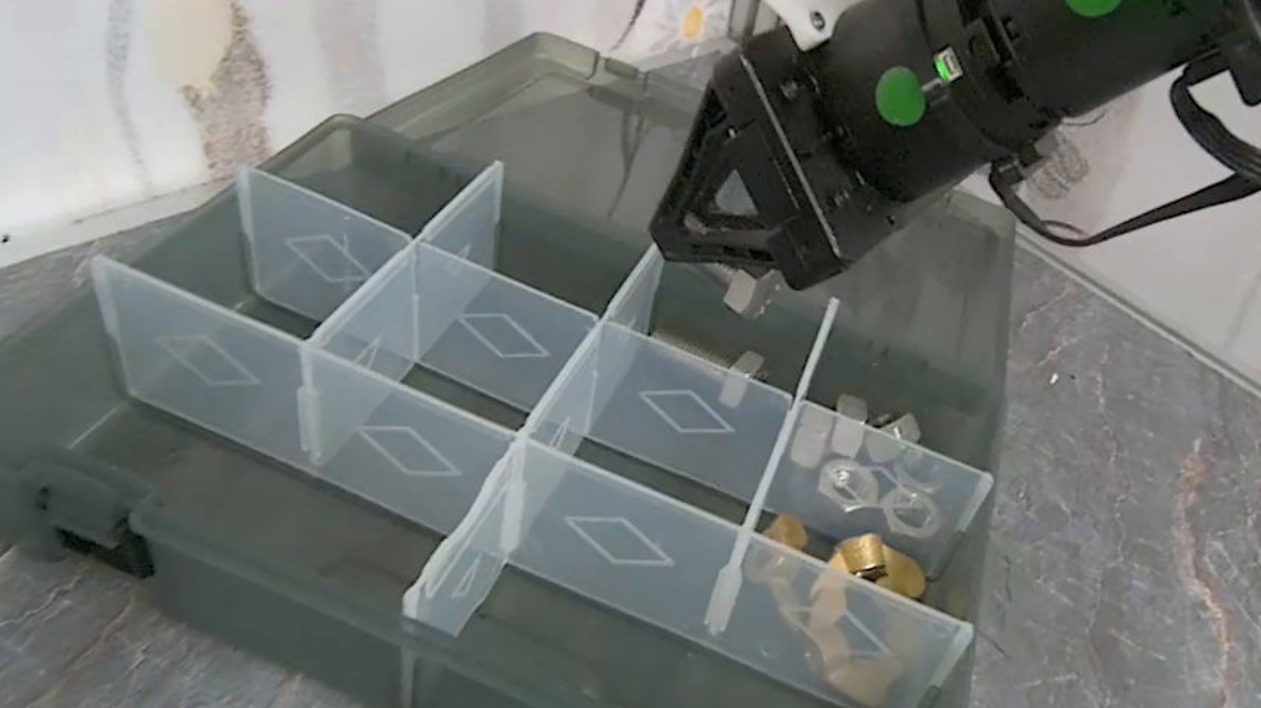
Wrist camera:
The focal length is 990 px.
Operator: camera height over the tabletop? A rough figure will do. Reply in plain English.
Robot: The camera is 276 millimetres above the tabletop.
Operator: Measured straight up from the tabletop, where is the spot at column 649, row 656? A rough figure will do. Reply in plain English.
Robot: Measured up from the tabletop, the spot at column 649, row 656 is at 0 millimetres.
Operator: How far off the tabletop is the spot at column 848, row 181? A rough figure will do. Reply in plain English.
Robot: Relative to the tabletop, the height of the spot at column 848, row 181 is 138 millimetres.
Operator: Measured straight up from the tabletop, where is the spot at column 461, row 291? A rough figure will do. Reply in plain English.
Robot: Measured up from the tabletop, the spot at column 461, row 291 is at 47 millimetres.
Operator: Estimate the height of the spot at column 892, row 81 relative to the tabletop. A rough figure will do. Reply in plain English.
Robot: Measured up from the tabletop, the spot at column 892, row 81 is at 168 millimetres.
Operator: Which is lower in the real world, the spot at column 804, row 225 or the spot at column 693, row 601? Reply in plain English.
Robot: The one that's lower is the spot at column 693, row 601.
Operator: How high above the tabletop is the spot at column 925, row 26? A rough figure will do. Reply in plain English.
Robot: Relative to the tabletop, the height of the spot at column 925, row 26 is 184 millimetres.
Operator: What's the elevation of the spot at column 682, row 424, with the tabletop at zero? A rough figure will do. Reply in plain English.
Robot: The spot at column 682, row 424 is 30 millimetres above the tabletop.
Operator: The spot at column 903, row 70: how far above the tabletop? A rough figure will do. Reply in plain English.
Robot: The spot at column 903, row 70 is 172 millimetres above the tabletop.
